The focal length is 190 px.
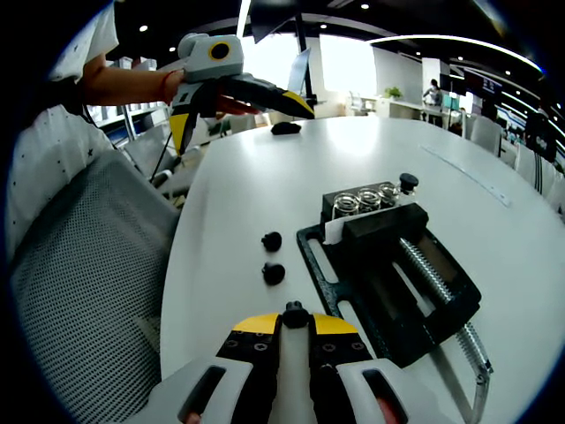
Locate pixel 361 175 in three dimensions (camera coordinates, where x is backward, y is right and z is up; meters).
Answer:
(-0.281, 0.114, 0.082)

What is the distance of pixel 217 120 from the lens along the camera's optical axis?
98.58 inches

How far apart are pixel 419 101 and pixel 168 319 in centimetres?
661.3

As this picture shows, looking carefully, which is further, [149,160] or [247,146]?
[149,160]

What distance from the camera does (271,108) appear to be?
20.3 centimetres

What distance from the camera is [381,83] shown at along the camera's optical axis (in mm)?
3454

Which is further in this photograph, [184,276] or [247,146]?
[247,146]

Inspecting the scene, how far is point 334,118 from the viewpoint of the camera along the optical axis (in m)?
0.69

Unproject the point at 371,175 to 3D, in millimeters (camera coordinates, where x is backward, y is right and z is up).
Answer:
(-279, 130, 82)

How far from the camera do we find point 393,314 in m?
0.10

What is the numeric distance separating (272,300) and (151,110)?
287.6 centimetres

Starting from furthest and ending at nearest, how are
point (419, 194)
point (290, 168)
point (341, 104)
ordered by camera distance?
1. point (341, 104)
2. point (290, 168)
3. point (419, 194)

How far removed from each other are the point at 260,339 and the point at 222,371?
0.03 metres

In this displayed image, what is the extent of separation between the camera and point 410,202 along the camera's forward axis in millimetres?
143

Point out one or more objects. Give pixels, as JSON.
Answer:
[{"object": "mesh chair", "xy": [89, 292]}]

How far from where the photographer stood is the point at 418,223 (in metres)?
0.13

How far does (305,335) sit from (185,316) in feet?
0.34

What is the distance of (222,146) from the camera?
522 millimetres
